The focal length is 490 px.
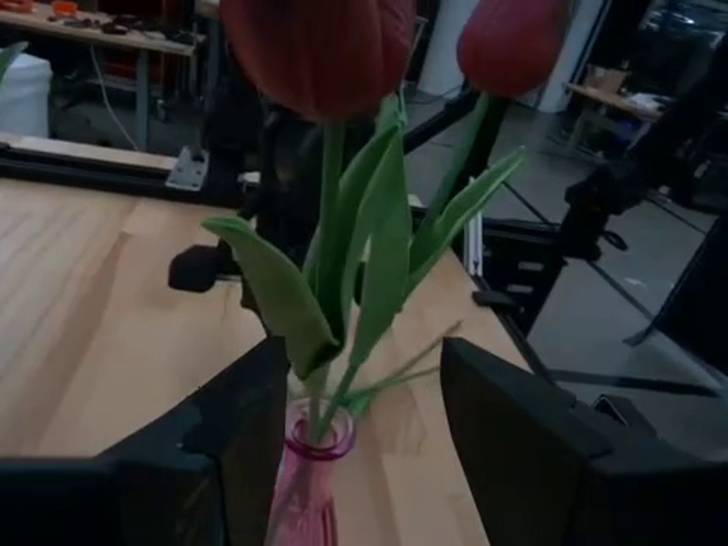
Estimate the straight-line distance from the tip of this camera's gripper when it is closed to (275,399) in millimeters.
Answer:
30

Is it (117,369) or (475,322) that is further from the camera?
(475,322)

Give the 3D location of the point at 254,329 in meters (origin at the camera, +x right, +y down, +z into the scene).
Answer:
(-0.113, 0.058, 0.494)

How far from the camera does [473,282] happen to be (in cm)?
70.0

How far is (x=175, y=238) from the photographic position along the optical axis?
0.612 meters

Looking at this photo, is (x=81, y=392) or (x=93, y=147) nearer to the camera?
(x=81, y=392)

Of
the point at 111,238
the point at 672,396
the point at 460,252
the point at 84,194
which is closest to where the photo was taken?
the point at 111,238

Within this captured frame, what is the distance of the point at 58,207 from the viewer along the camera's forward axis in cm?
61.5

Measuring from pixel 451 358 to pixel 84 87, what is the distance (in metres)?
3.835

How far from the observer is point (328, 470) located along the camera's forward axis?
0.214 m

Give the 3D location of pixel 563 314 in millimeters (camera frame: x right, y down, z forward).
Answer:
(1015, 214, 2594)

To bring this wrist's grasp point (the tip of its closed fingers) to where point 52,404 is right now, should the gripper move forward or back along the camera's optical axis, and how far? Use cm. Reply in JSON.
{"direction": "forward", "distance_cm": 24.6}

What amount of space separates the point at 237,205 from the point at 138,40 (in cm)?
211.2

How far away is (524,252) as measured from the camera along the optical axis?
84.3 centimetres

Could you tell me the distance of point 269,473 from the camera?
0.085 meters

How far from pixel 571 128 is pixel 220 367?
5.602m

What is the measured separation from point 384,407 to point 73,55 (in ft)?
10.867

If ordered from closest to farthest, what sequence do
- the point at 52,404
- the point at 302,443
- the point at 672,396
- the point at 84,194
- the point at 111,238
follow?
the point at 302,443 < the point at 52,404 < the point at 111,238 < the point at 84,194 < the point at 672,396

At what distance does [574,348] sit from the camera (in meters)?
2.337

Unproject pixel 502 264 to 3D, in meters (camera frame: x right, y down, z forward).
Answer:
(0.229, -0.014, 0.840)

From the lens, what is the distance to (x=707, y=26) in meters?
4.407

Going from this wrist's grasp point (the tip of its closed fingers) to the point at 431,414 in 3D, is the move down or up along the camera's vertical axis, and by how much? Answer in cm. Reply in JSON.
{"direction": "down", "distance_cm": 10.8}

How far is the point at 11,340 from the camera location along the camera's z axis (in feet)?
1.308

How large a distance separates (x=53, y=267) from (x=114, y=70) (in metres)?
3.260

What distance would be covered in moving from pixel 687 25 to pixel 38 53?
511.4 centimetres

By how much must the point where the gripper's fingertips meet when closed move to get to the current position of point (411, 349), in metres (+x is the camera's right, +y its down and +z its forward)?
(0.049, 0.062, 0.421)

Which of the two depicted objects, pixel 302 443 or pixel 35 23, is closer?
pixel 302 443
